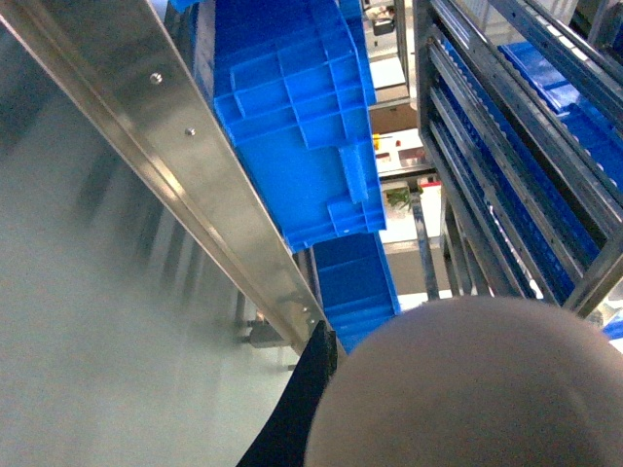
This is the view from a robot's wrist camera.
From the camera, how far is the rail located at (166, 166) in mm?
385 millimetres
From the camera, how far is the point at (369, 164) in mm?
499 millimetres
From the camera, how far is the point at (522, 347) in mm?
73 millimetres
From the camera, how far is the point at (311, 421) in mm?
86 millimetres
From the camera, how far is the point at (165, 143) in mm?
365 millimetres
From the camera, how far is the point at (299, 27) in mm?
439 millimetres
How far apart, point to point, are the rail located at (166, 166) and the point at (165, 143) in mm?
27 millimetres
